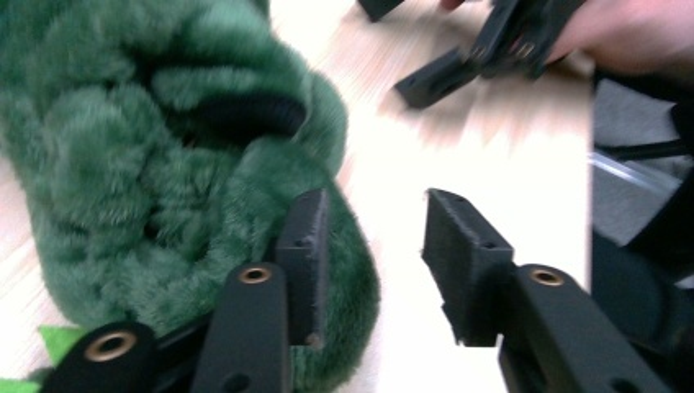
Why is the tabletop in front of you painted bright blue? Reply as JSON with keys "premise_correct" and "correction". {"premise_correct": false, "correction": "The tabletop is not bright blue; it is a pale, light wood colour."}
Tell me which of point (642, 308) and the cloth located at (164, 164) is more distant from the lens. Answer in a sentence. Point (642, 308) is more distant.
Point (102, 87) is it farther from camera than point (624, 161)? Nope
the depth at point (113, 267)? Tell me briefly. About 5 inches.
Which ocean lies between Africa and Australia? The Indian Ocean lies between Africa and Australia.
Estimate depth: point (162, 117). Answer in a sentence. Its depth is about 5 inches.
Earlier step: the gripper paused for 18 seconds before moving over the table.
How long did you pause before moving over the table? 18 seconds
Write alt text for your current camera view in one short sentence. A dark green plush item lies on a pale tabletop near open black gripper jaws, with a blurry hand at the upper right.
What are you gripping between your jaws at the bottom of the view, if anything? Nothing; the jaws are open.
